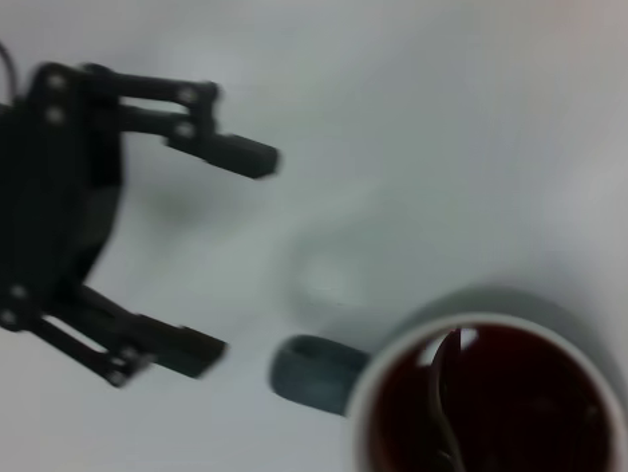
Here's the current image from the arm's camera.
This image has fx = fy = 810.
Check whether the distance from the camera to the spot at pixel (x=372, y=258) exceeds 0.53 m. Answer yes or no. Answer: no
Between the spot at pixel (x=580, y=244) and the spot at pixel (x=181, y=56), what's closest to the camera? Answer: the spot at pixel (x=580, y=244)
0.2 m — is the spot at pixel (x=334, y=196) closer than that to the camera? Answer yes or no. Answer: no
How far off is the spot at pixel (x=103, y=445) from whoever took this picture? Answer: about 0.361 m
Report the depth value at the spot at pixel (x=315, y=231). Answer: about 0.335 m
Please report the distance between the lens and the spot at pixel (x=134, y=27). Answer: about 0.361 m
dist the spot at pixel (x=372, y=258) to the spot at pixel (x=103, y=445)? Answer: about 0.149 m
